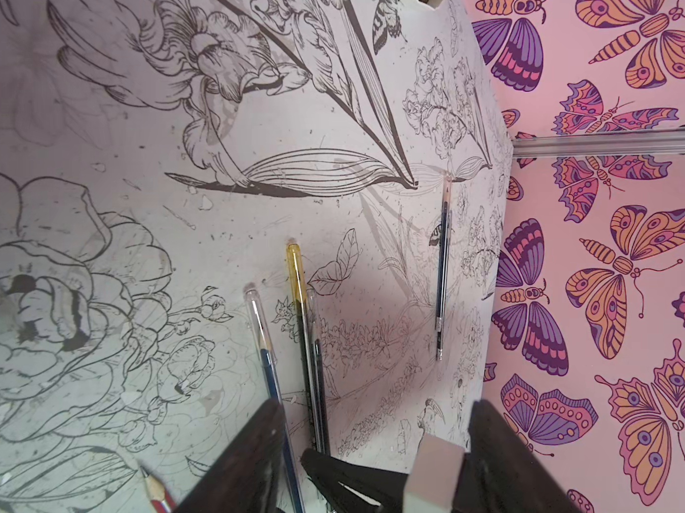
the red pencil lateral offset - Left by 11.2 cm.
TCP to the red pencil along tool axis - 3.1 cm.
